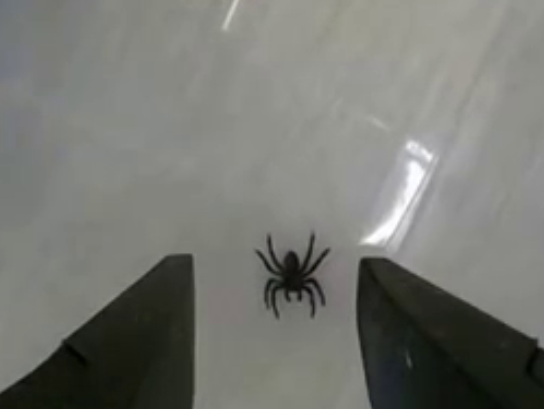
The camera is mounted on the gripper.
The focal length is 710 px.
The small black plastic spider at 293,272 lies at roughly 283 mm from the camera.
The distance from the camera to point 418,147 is 287 mm.
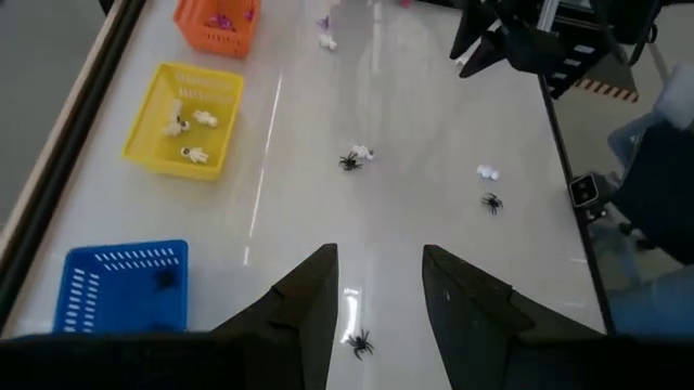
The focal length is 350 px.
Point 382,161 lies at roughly 529 mm from the camera.
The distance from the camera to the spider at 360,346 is 415 mm.
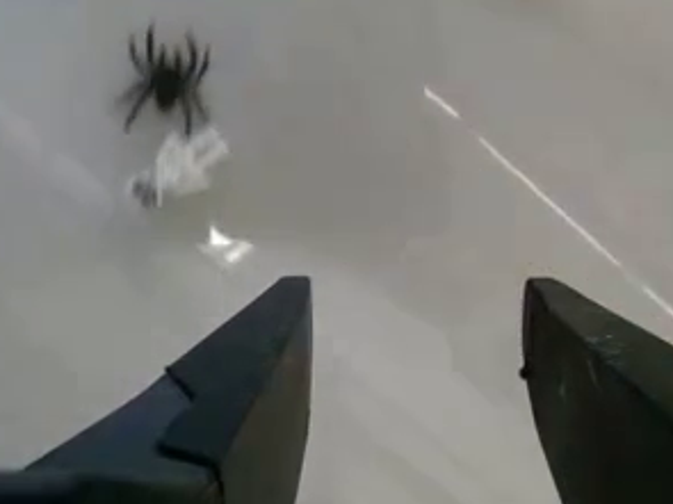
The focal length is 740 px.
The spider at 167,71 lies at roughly 232 mm from the camera.
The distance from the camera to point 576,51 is 242 mm.
